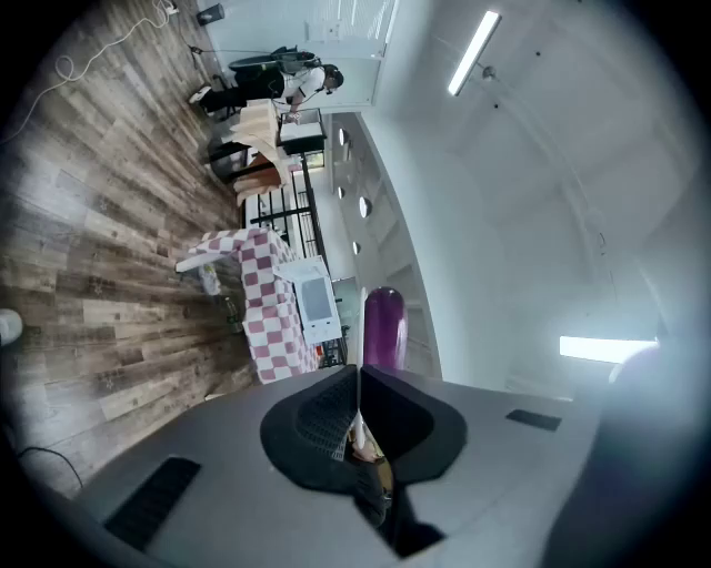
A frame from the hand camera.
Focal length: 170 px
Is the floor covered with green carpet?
No, it's wood-look planks.
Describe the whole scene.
A wide fisheye view, turned on its side, shows a bright room with a wood-look floor, white walls and ceiling lights. A gripper is in the foreground with a glossy purple object near its tips, and beyond it a white microwave sits on a table with a checked cloth. Farther back, a person in a white top and dark trousers is at another table.
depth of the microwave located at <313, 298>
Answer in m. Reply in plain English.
The depth is 1.112 meters.
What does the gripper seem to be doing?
Holding or handling a shiny purple object
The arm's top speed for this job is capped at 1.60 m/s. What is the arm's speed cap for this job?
1.60 m/s
